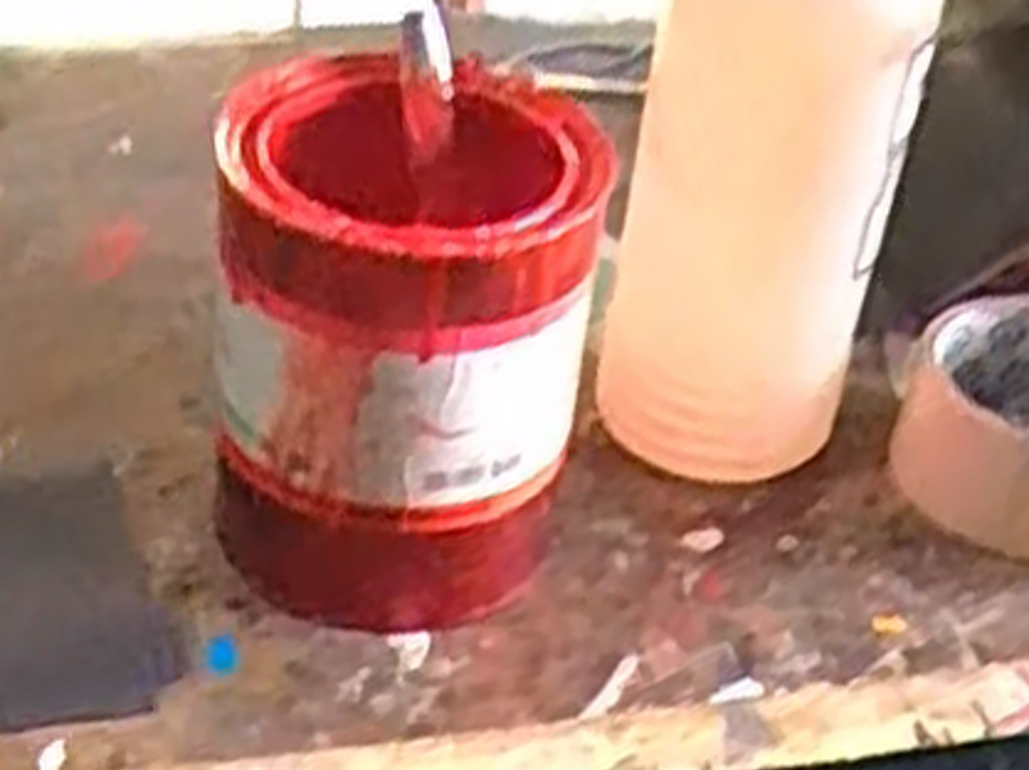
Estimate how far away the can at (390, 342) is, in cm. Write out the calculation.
Edges: (393, 51), (393, 633)
Actual span ≈ 17.1 cm
Span in pixels = 633 - 51 = 582 px
Focal length ≈ 1900 px
Depth = focal length · actual span / span in pixels = 1900 · 17.1 / 582 = 55.8 cm
